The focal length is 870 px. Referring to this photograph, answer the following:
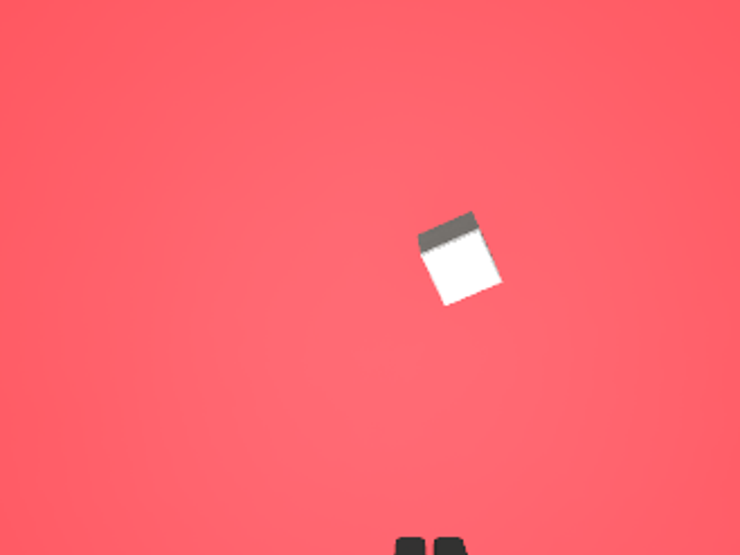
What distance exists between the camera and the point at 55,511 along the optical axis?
518 millimetres

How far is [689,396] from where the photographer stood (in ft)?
1.61

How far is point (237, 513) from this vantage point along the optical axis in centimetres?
51.9

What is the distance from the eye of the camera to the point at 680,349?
0.48 metres

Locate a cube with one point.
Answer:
[457,259]

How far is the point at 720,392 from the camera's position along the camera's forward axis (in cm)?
48.9

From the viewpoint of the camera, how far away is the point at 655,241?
455mm

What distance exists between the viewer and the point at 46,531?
0.52m

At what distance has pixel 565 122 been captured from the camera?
43.1 centimetres
